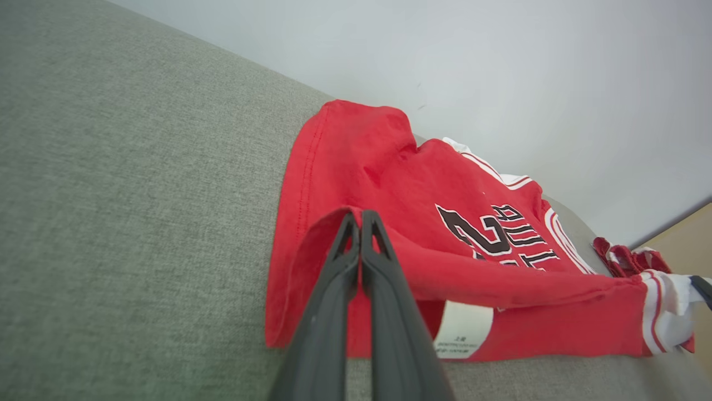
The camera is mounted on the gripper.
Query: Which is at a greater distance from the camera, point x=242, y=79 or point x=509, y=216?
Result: point x=509, y=216
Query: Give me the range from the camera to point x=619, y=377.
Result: 21.4cm
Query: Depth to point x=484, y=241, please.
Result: 22.3cm
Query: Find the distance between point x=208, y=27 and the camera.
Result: 39.5cm
